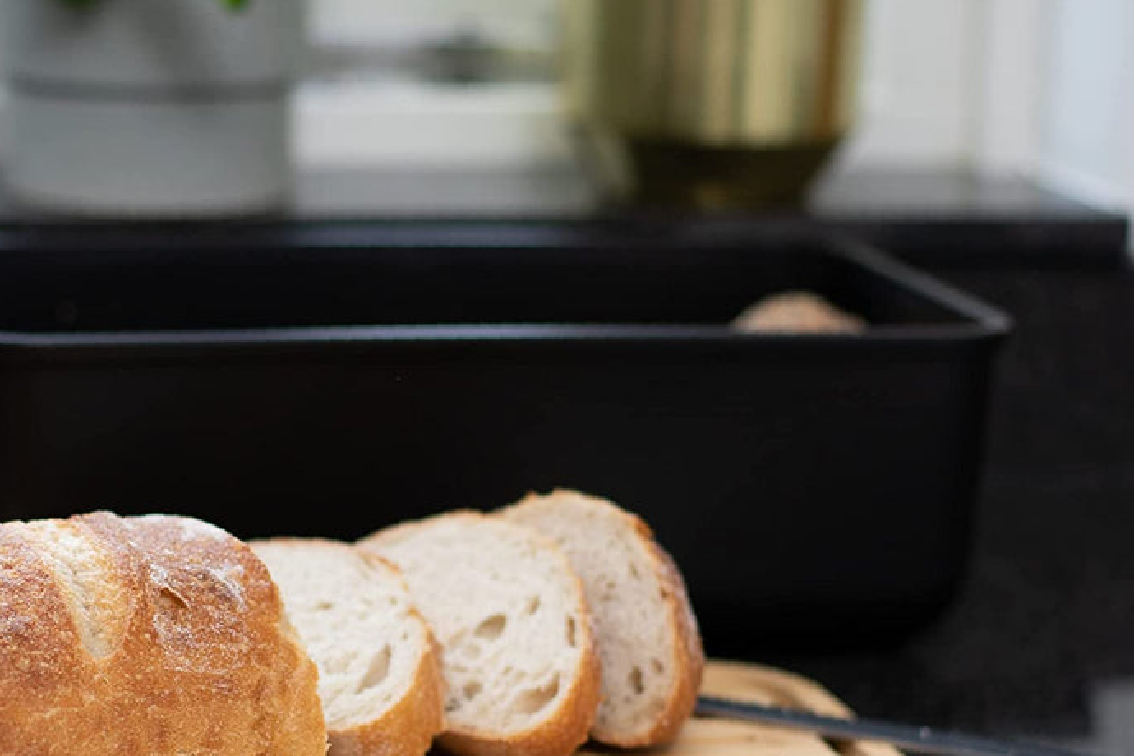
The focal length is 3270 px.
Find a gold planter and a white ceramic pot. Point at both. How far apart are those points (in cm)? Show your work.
Gold planter: at (712, 38), depth ≈ 135.3 cm
White ceramic pot: at (153, 82), depth ≈ 131.3 cm
Difference across the image ≈ 22.8 cm
Depth difference = 135.3 - 131.3 = 4.0 cm
Distance = sqrt(difference across the image^2 + depth difference^2) = sqrt(22.8^2 + 4.0^2) = 23.1 cm
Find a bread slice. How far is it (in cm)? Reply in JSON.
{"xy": [502, 636], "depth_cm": 105.8}
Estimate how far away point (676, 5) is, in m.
1.352
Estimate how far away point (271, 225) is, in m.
1.343
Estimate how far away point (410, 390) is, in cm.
112.0
